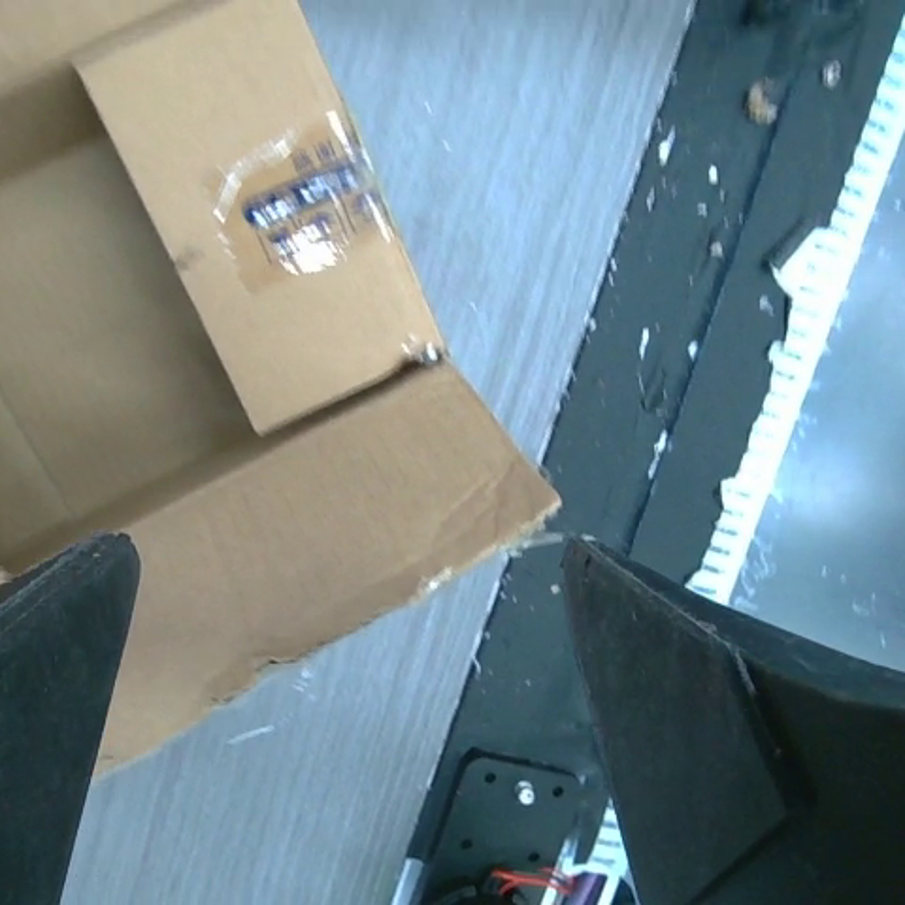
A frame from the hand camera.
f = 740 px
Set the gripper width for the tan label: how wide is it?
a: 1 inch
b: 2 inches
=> b
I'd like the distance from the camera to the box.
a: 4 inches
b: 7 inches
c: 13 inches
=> c
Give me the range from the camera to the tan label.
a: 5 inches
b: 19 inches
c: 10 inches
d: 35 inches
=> c
